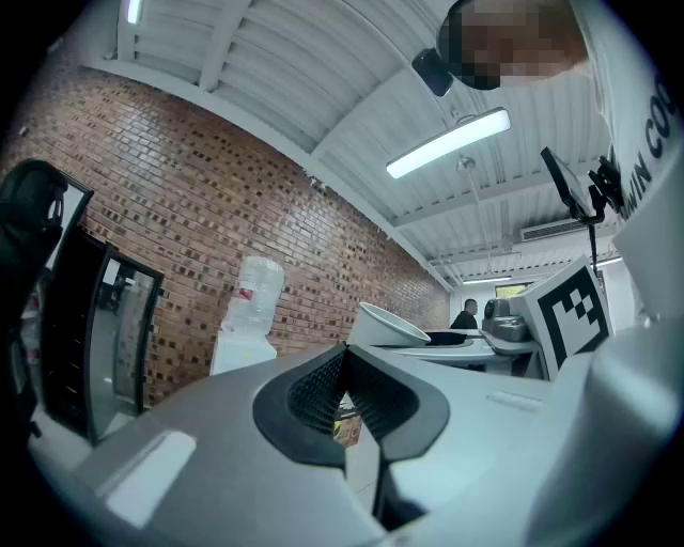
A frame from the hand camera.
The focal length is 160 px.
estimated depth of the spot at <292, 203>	134.5 centimeters
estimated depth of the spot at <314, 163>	155.9 centimeters
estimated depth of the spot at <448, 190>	181.1 centimeters
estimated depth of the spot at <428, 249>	325.8 centimeters
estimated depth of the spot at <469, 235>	250.6 centimeters
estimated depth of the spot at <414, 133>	126.1 centimeters
